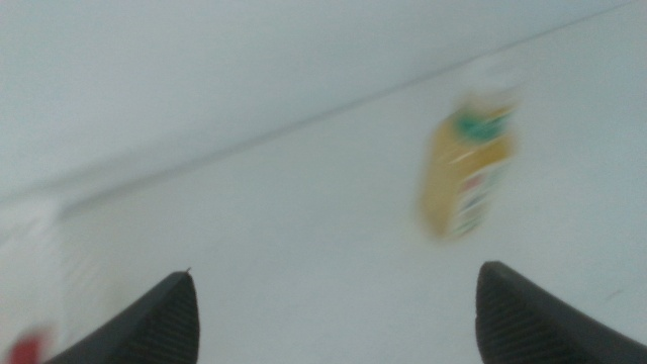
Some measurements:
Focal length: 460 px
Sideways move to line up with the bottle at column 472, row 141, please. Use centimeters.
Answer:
11.8 cm to the right, approximately.
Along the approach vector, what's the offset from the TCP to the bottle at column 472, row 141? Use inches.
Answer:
Roughly 10.2 in ahead of the tips.
